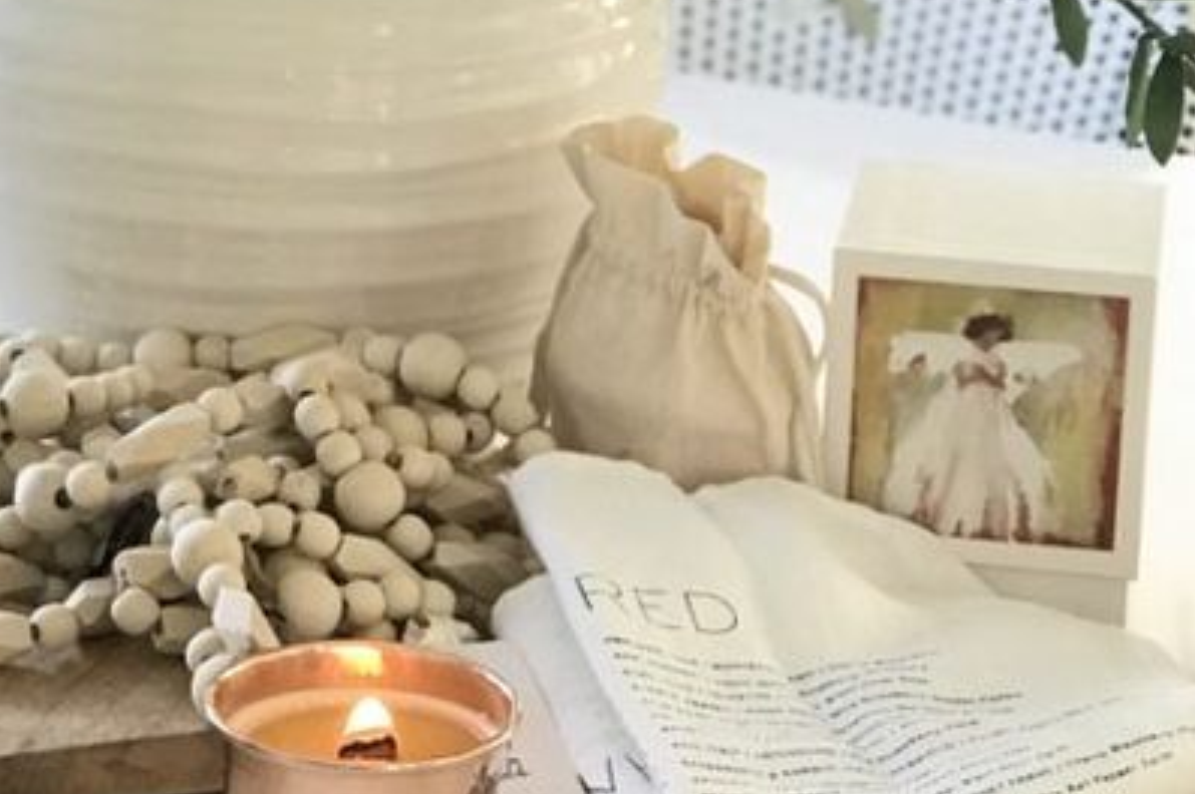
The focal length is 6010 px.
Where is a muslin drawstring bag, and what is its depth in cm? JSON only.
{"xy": [675, 320], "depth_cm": 182.9}
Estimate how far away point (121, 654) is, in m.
1.761
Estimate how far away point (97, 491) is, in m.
1.778
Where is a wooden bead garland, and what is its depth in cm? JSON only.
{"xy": [173, 500], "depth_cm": 177.2}
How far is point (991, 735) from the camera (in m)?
1.716
